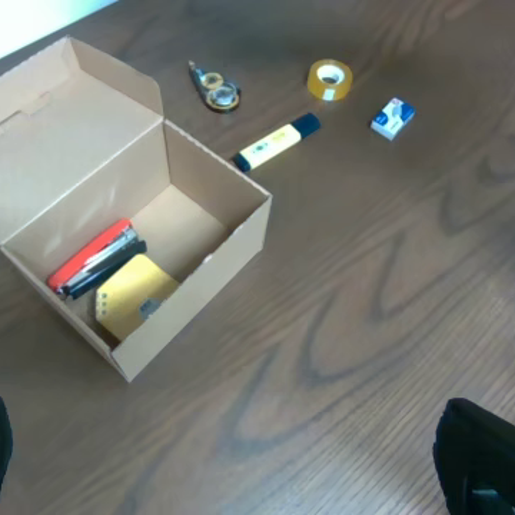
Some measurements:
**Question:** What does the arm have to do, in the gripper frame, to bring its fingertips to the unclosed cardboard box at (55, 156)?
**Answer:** 15.4 centimeters left, 3.3 centimeters down and 35.9 centimeters forward

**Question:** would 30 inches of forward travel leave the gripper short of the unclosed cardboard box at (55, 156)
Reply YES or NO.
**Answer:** NO

